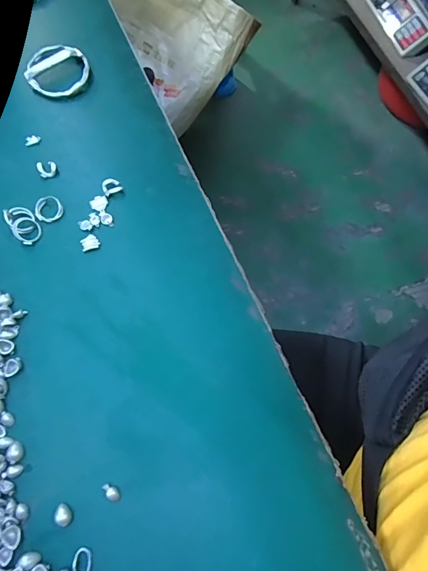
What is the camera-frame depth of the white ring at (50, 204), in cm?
31.0
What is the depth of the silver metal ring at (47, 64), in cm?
36.9
